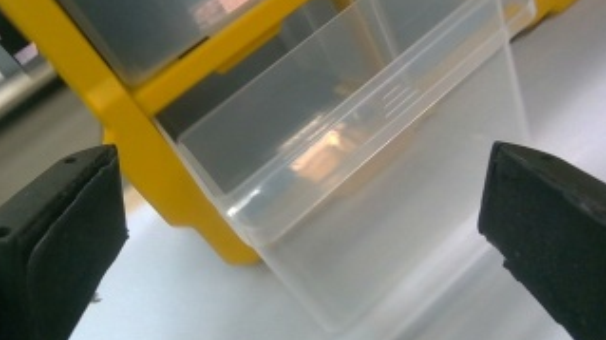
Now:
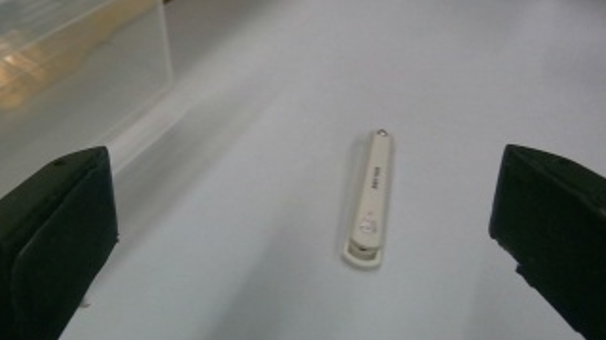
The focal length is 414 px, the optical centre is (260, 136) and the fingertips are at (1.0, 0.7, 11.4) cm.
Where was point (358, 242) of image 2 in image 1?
out of view
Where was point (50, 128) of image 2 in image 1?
[395, 214]
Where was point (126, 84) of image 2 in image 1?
[468, 158]
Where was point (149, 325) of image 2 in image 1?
out of view
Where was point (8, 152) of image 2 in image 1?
[360, 240]
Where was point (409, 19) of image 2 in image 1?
out of view
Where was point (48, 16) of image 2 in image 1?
[408, 106]
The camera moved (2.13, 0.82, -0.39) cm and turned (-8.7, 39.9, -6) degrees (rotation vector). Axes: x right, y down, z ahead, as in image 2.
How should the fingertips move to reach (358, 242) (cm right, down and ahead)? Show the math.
Match in image 1: out of view, so can't triangulate
Estimated depth ≈ 17.2 cm
Right of the camera = (x − centre x) × depth ÷ focal length = (358 − 260) × 17.2 ÷ 414 = 4.1 cm
Down from the camera = (y − centre y) × depth ÷ focal length = (242 − 136) × 17.2 ÷ 414 = 4.4 cm
From the fingertips = (right, down, depth) − fingertips = (4.1, 4.4, 17.2) − (1.0, 0.7, 11.4) = (3.1, 3.7, 5.8) cm
Between the fingers? no
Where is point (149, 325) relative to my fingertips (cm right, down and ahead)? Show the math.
Match in image 1: out of view, so can't triangulate
Estimated depth ≈ 15.5 cm
Right of the camera = (x − centre x) × depth ÷ focal length = (149 − 260) × 15.5 ÷ 414 = -4.2 cm
Down from the camera = (y − centre y) × depth ÷ focal length = (325 − 136) × 15.5 ÷ 414 = 7.1 cm
From the fingertips = (right, down, depth) − fingertips = (-4.2, 7.1, 15.5) − (1.0, 0.7, 11.4) = (-5.2, 6.4, 4.1) cm
Between the fingers? no
